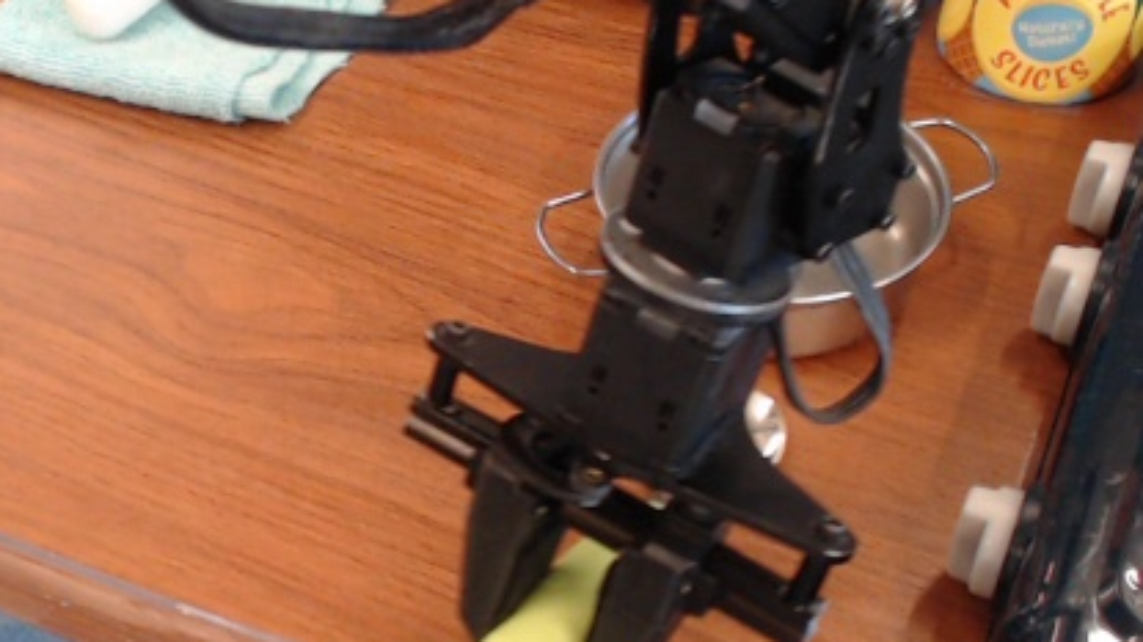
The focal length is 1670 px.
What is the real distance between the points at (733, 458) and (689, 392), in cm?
3.0
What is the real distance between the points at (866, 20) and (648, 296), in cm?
6.8
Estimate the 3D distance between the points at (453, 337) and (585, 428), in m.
0.039
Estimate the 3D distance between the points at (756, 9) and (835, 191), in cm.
6.0
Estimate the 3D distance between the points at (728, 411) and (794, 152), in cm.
7.3
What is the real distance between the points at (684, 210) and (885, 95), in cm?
4.3
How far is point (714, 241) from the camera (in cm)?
31.9
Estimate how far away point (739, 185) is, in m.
0.312
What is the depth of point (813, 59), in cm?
28.7
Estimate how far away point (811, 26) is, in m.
0.278
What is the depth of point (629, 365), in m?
0.341
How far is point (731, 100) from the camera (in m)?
0.316
